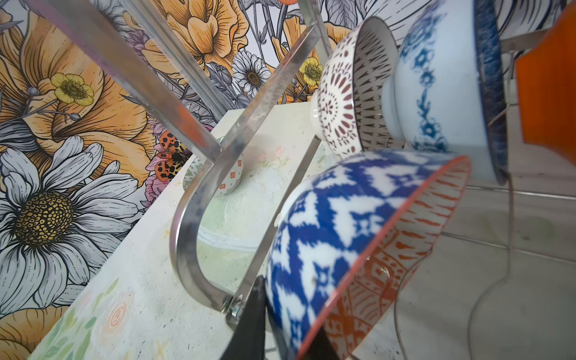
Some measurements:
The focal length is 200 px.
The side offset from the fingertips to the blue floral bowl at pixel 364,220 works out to 2.3 cm right.
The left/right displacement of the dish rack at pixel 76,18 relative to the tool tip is 7.5 cm left.
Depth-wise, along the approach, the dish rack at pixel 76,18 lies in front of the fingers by 3.1 cm.
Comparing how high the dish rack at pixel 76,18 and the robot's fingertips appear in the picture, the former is higher.
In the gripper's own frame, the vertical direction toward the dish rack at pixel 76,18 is up.
